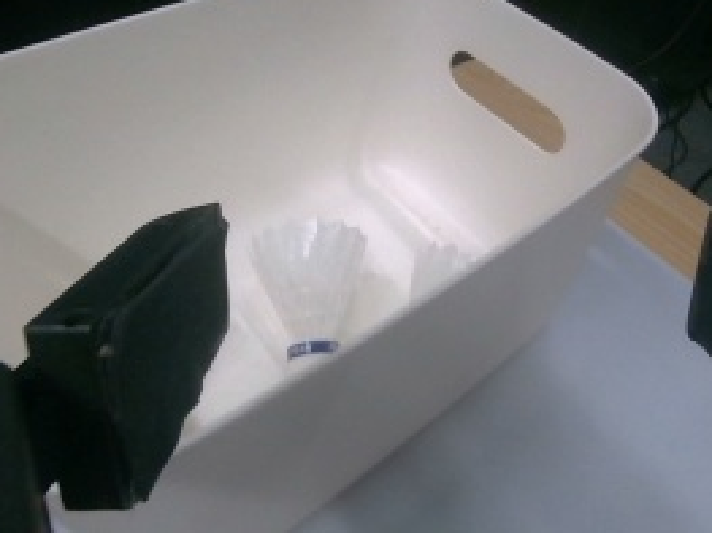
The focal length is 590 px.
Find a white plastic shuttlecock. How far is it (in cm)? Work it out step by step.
Location: (309, 250)
Endpoints: (272, 299), (359, 270)
Apparent size = √((359 − 272)² + (299 − 270)²) = 92 px
Actual size ≈ 5.2 cm
Depth = focal length × actual size ÷ apparent size = 590 × 5.2 ÷ 92 = 33.3 cm
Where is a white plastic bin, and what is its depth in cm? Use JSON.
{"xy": [266, 98], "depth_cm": 32.4}
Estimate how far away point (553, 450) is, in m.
0.287
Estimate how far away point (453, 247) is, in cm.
35.3
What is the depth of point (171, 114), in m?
0.290
